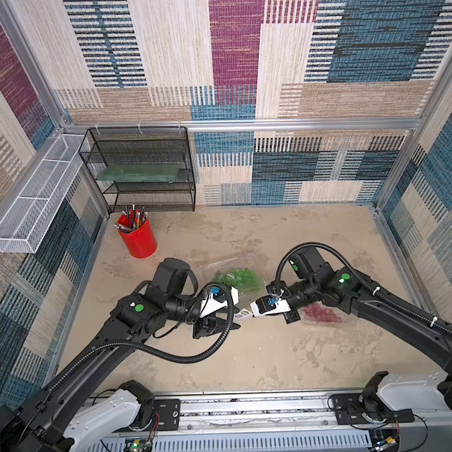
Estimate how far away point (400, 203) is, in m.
1.128
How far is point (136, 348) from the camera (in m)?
0.502
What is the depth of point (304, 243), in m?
0.560
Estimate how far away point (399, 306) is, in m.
0.493
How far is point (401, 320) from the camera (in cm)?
47.9
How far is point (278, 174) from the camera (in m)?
1.158
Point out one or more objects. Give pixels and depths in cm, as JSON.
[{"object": "green tray on shelf", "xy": [118, 173], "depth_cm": 100.0}, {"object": "black wire mesh shelf", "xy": [131, 166], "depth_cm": 109.2}, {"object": "red pen cup", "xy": [135, 230], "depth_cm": 97.2}, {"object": "pens in cup", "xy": [132, 220], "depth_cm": 101.3}]
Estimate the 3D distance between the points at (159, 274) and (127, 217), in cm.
50.1
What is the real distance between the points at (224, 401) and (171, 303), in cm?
38.1
